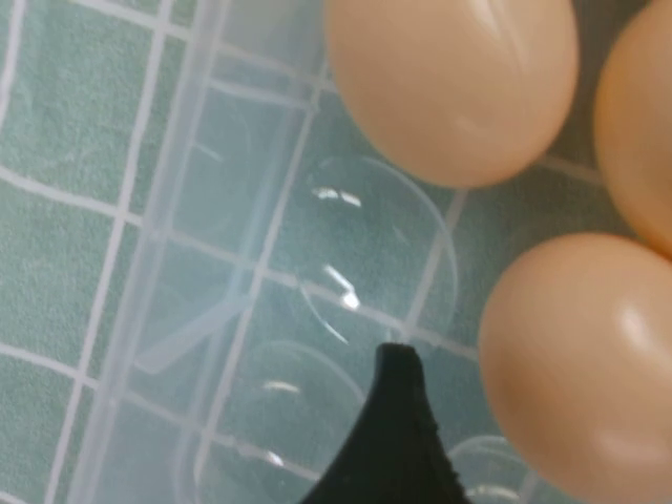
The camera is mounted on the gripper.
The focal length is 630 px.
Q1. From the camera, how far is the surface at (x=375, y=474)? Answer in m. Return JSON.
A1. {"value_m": 0.070}

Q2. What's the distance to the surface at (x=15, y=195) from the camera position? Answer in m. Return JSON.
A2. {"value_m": 0.159}

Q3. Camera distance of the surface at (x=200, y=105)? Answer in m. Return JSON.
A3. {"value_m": 0.144}

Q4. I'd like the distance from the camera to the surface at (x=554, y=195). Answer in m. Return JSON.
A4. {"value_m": 0.129}

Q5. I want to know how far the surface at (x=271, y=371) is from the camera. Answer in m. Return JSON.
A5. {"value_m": 0.151}

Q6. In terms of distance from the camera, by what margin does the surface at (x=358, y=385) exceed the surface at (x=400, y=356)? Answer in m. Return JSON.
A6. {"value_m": 0.037}

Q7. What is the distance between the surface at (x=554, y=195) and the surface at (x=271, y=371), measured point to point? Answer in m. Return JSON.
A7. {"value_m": 0.074}

